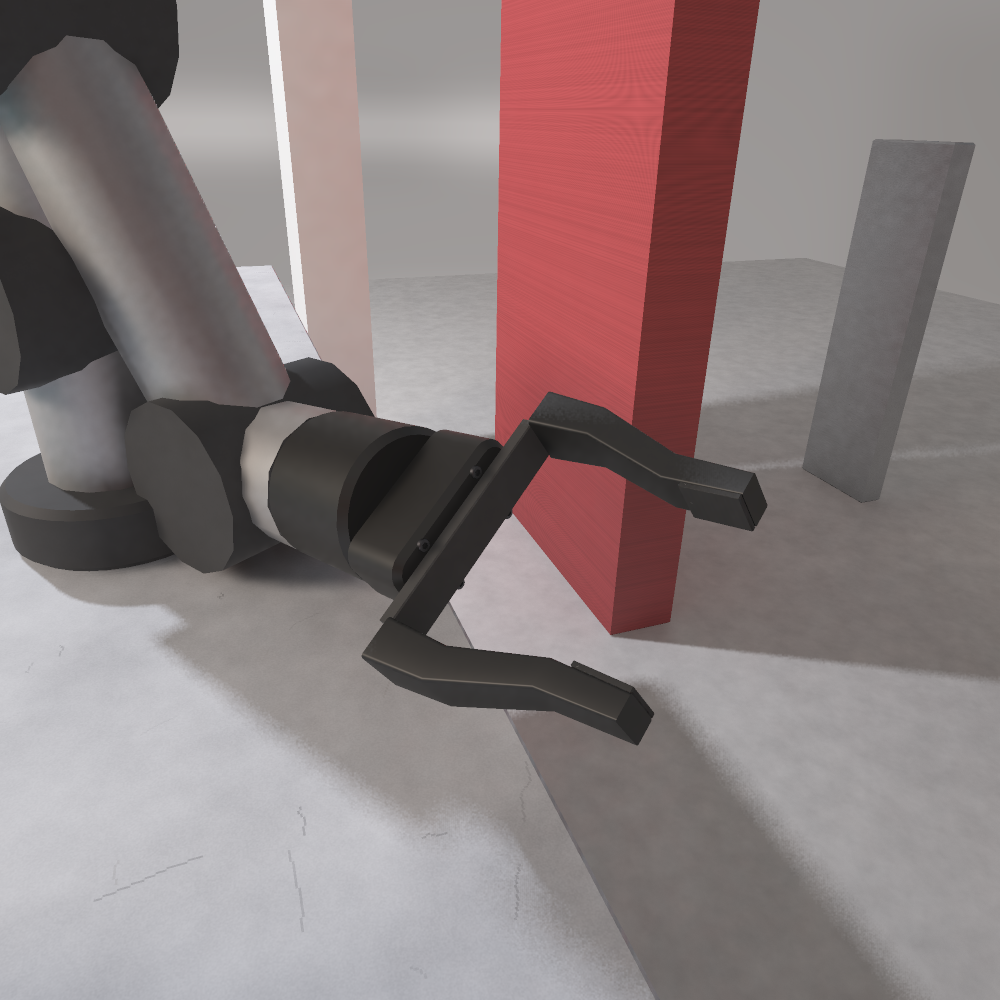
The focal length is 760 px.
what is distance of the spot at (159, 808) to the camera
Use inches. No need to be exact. about 10 inches
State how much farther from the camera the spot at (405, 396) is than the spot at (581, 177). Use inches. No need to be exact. about 54 inches
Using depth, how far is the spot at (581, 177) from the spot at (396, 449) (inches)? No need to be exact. about 46 inches
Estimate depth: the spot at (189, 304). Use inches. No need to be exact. about 13 inches
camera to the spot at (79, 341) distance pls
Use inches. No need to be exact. about 14 inches
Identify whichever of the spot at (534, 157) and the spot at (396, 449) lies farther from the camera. the spot at (534, 157)
